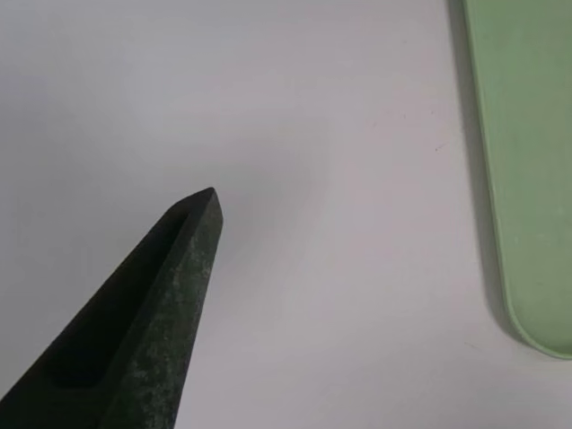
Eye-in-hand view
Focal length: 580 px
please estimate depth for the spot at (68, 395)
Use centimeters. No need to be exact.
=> 8 centimeters.
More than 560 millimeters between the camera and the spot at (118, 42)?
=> Nope.
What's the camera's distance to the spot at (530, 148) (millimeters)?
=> 296 millimeters.
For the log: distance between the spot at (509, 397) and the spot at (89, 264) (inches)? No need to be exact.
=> 9 inches.
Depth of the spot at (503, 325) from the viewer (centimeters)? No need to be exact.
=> 29 centimeters.
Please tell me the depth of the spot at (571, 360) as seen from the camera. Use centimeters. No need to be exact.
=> 28 centimeters.
